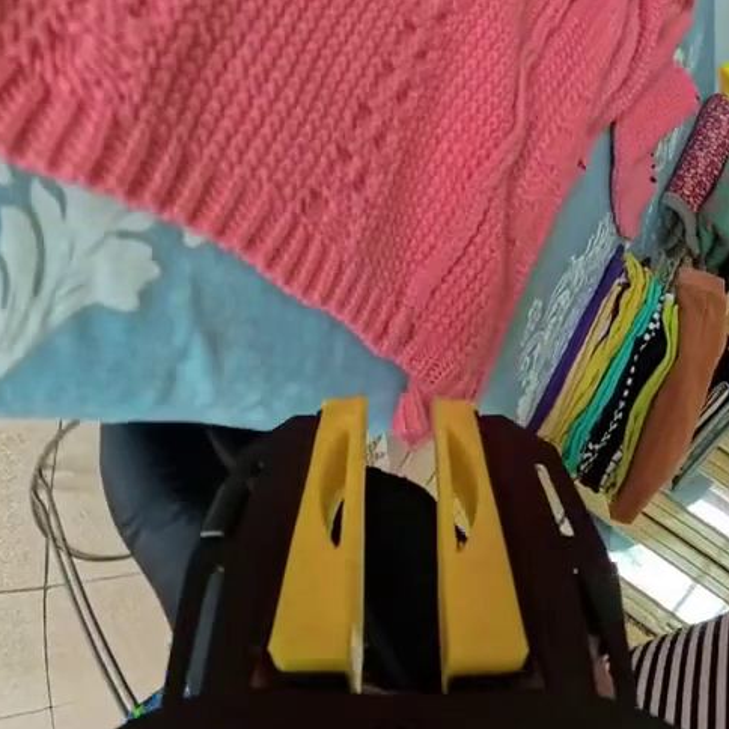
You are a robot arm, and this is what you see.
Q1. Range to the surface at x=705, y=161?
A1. 55.3 cm

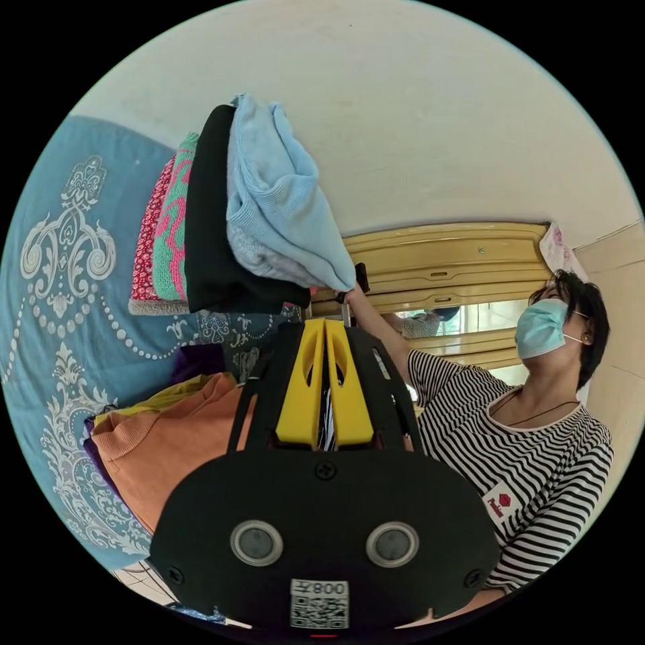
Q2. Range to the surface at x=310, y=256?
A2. 30.5 cm

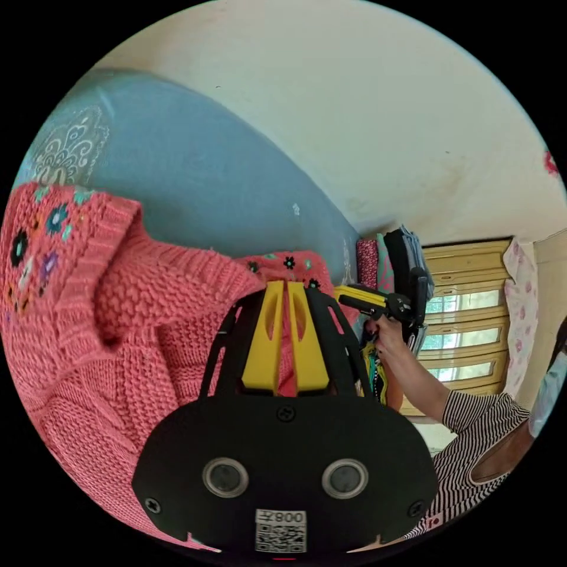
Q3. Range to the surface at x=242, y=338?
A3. 8.0 cm

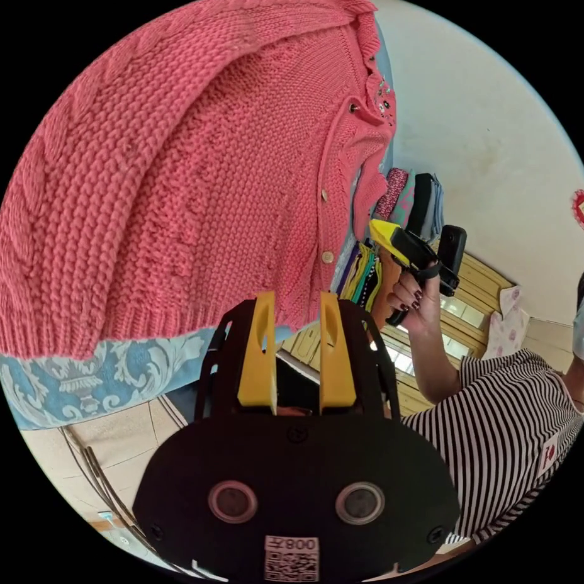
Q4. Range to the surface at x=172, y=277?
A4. 10.4 cm

